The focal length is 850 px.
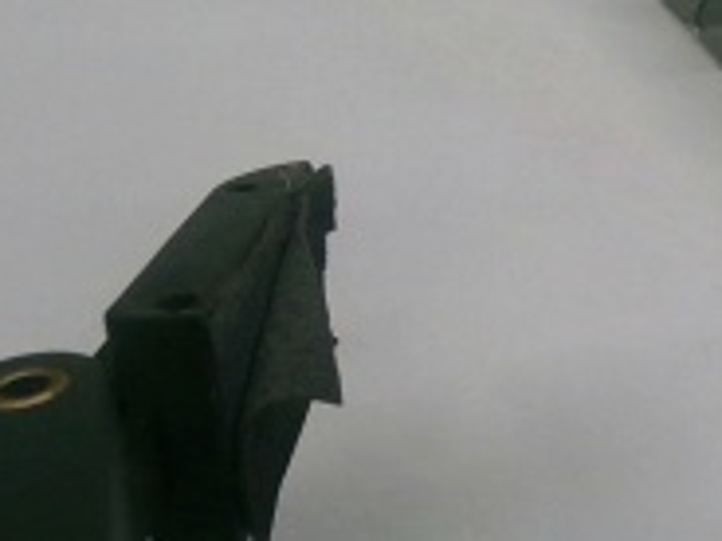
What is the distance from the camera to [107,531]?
0.062 metres

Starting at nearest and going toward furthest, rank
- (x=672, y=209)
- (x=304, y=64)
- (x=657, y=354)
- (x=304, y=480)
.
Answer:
1. (x=304, y=480)
2. (x=657, y=354)
3. (x=672, y=209)
4. (x=304, y=64)

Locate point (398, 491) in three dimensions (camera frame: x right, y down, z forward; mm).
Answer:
(7, 38, 146)

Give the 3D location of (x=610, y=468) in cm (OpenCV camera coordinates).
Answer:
(4.6, 3.7, 15.2)

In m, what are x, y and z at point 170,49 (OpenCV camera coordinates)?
(-0.044, -0.053, 0.216)

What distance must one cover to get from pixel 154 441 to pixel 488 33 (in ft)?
0.597

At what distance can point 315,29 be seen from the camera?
228mm

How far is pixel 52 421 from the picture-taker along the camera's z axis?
0.073m

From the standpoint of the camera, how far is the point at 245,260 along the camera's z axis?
0.087 metres

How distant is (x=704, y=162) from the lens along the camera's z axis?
0.209m

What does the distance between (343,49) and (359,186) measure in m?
0.050

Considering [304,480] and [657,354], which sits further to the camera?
[657,354]

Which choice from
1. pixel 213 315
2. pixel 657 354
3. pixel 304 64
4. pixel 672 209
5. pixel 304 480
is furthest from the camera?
pixel 304 64

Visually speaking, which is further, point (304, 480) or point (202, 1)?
point (202, 1)

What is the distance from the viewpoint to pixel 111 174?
188mm

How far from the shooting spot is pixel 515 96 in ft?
0.716

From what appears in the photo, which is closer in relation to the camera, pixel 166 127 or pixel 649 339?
pixel 649 339

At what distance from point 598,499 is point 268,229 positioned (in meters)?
0.087

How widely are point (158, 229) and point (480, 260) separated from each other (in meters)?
0.065

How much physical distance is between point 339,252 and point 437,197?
2.8 cm

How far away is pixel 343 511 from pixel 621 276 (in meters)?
0.081

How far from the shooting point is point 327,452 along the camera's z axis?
0.493 ft

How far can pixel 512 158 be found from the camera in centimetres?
20.3
